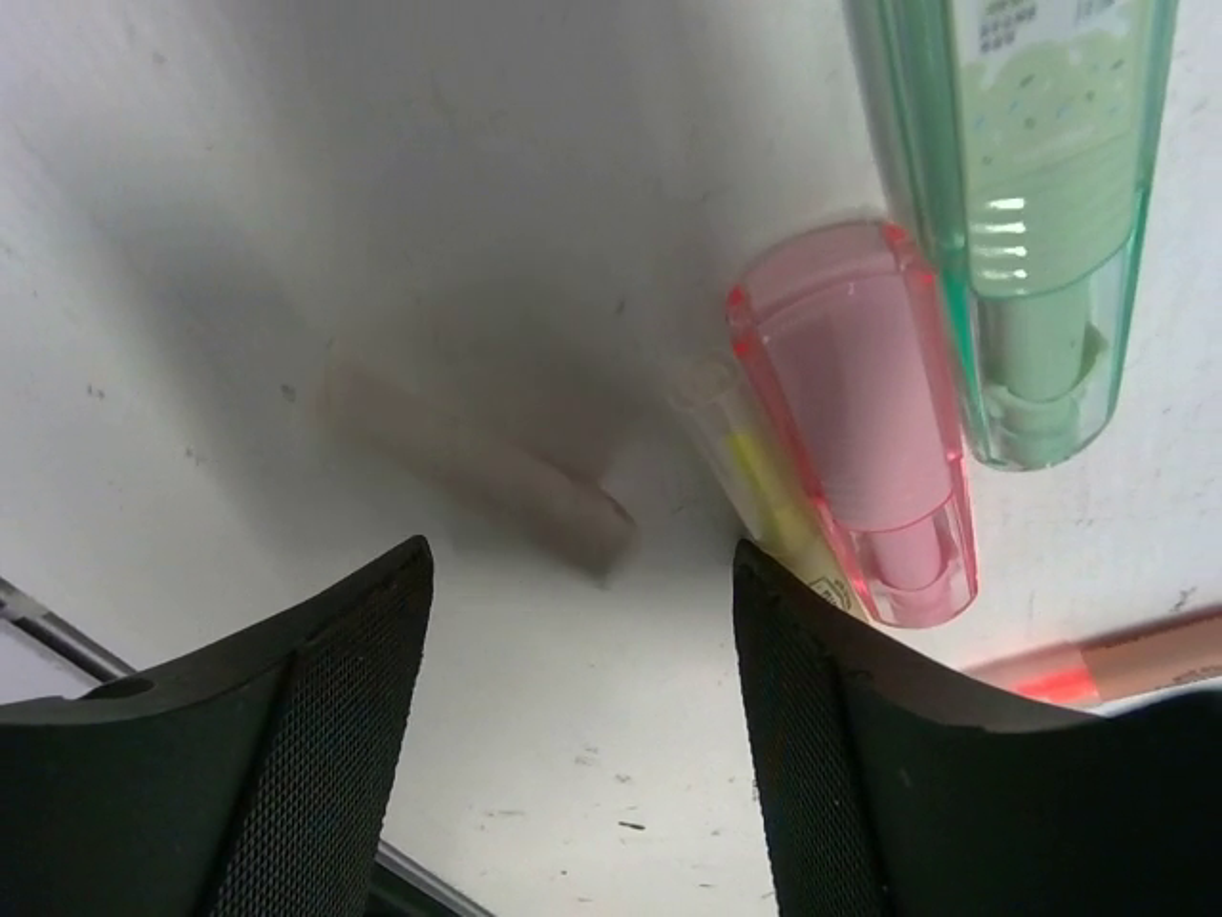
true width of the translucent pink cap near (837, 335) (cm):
2.6
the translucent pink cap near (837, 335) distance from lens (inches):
4.1
